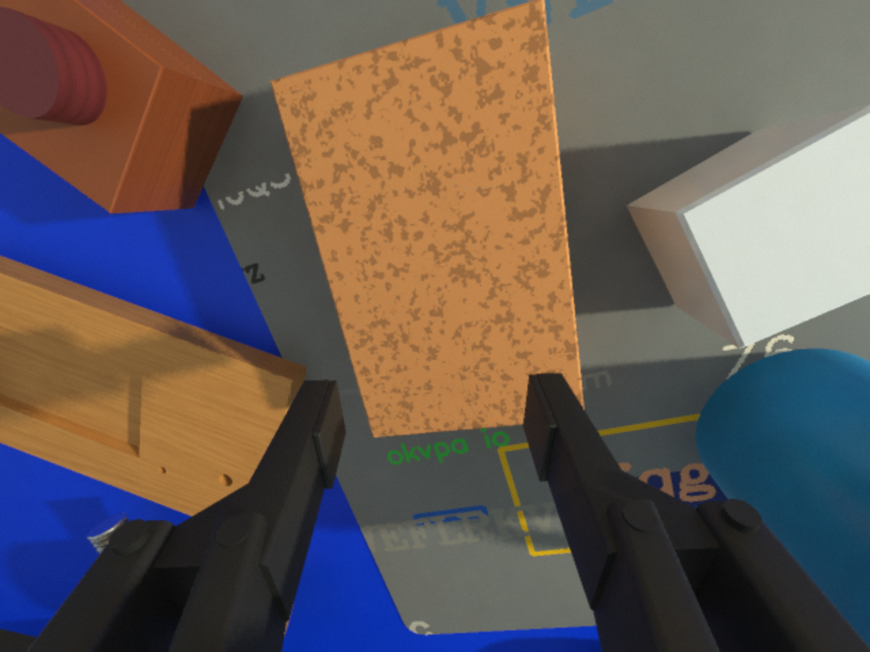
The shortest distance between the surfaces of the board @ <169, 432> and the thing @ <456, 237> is 45 millimetres.
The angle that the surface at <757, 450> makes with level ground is 90°.
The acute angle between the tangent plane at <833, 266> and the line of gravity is 90°.
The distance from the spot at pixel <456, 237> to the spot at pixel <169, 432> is 190 millimetres.
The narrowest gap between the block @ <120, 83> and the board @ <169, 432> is 59 millimetres.
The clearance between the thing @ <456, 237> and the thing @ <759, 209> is 29 millimetres.
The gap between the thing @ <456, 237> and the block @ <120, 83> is 37 millimetres.
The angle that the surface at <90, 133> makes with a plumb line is 90°.
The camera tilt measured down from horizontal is 69°.
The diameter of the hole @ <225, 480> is 8 millimetres.
